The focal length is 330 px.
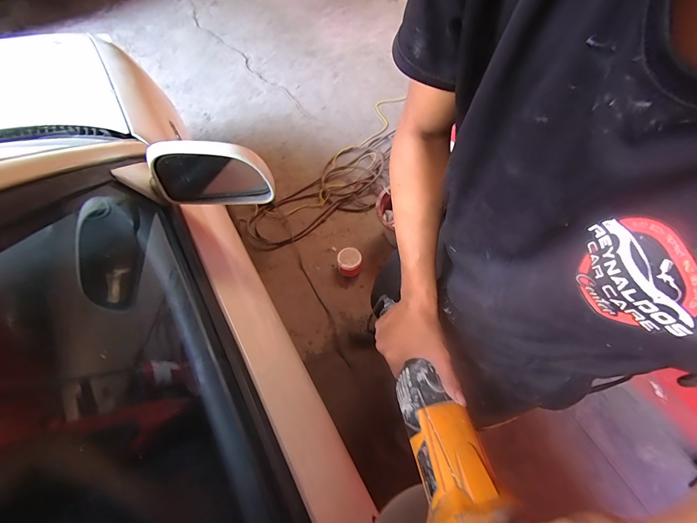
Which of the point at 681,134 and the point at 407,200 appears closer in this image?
the point at 681,134

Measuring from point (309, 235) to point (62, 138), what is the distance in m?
0.953

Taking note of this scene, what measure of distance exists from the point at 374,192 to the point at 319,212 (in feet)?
0.966

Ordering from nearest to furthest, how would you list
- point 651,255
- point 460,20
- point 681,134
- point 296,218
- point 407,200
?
1. point 681,134
2. point 651,255
3. point 460,20
4. point 407,200
5. point 296,218

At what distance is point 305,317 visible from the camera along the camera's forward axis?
136.8 cm

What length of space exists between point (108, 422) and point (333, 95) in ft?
6.268

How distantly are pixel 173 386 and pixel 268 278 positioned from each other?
628mm

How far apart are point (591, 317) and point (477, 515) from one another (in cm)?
23.4

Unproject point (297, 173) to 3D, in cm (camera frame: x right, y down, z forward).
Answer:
(-27.2, -46.6, 176.3)

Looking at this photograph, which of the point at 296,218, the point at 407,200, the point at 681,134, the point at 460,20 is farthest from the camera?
the point at 296,218

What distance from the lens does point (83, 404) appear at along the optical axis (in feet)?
4.395

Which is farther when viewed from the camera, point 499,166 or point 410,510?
point 410,510

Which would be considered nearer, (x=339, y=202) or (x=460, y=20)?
(x=460, y=20)

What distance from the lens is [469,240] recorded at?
0.370m

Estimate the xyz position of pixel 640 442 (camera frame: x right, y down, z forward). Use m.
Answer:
(0.972, 0.602, 1.099)

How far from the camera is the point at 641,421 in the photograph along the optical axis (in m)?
1.117

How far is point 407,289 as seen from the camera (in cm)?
46.3

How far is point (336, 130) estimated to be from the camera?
6.163ft

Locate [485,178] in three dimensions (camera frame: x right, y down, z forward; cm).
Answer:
(12.2, -7.4, 29.6)

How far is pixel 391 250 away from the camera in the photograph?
151.5 centimetres

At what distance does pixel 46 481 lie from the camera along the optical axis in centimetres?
59.6

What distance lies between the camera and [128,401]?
1.294 meters

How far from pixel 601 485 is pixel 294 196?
5.334 ft
